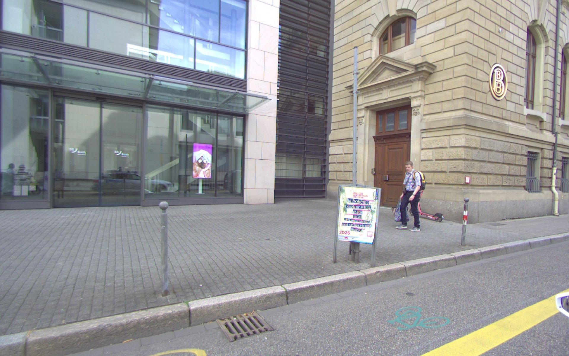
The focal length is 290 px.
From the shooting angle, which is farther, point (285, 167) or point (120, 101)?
point (285, 167)

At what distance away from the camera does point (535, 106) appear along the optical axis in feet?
41.4

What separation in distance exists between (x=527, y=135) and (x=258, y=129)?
10625 mm

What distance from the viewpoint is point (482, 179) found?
9.92 metres

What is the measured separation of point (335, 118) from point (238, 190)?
5829 mm

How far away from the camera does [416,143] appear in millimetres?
10410

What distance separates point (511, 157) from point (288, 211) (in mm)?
8800

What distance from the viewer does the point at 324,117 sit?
14.2m

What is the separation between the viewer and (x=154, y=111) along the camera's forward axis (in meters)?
28.0

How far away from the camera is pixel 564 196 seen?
13.8m

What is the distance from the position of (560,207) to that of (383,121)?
930 cm

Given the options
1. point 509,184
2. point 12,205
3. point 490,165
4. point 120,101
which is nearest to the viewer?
point 12,205

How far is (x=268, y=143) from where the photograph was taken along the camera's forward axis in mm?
11645

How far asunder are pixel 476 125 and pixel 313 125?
666 centimetres

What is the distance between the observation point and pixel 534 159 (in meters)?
12.5

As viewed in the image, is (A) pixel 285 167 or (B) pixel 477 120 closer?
(B) pixel 477 120

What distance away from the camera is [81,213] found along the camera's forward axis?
7.60 meters

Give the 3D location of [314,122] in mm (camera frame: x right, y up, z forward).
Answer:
(1321, 2671, 13981)

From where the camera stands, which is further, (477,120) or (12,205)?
(477,120)

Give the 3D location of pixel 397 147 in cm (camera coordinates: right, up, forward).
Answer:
(446, 127, 1179)

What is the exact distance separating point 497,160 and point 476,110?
210 centimetres

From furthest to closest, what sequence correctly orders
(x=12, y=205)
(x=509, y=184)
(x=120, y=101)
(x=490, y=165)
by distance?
(x=509, y=184), (x=490, y=165), (x=120, y=101), (x=12, y=205)

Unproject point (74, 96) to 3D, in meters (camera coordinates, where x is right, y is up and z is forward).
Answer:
(-6.41, 2.43, 8.80)
